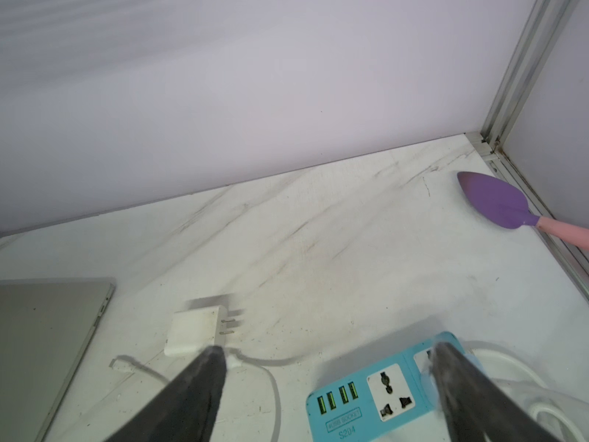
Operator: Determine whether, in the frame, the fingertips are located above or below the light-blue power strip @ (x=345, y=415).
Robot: Above
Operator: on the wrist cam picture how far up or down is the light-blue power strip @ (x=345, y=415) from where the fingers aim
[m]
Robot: Down: 0.167 meters
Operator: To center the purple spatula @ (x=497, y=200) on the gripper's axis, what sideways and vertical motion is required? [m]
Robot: Right: 0.240 meters; down: 0.049 meters
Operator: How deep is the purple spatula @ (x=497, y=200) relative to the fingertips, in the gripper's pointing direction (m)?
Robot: About 0.262 meters
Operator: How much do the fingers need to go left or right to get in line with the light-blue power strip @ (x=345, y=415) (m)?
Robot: Right: 0.017 meters
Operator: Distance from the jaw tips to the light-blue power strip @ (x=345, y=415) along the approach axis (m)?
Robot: About 0.065 meters
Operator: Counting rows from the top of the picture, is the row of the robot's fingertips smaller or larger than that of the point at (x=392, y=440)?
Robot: Smaller
